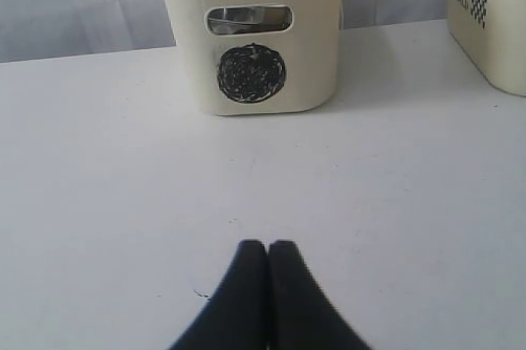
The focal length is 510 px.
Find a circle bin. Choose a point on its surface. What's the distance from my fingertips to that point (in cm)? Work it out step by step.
Where the fingertips would meet: at (267, 277), depth ≈ 12.0 cm
Circle bin: at (260, 68), depth ≈ 49.0 cm
Ahead = object depth - fingertip depth = 49.0 - 12.0 = 37.0 cm
Right of the fingertips ≈ -0.1 cm
Down from the fingertips ≈ -10.0 cm
Total distance = sqrt(ahead^2 + right^2 + down^2) = sqrt(37.0^2 + (-0.1)^2 + (-10.0)^2) = 38.3 cm
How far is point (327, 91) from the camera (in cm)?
52.6
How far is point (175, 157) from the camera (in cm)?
48.0
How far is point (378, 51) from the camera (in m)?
0.641
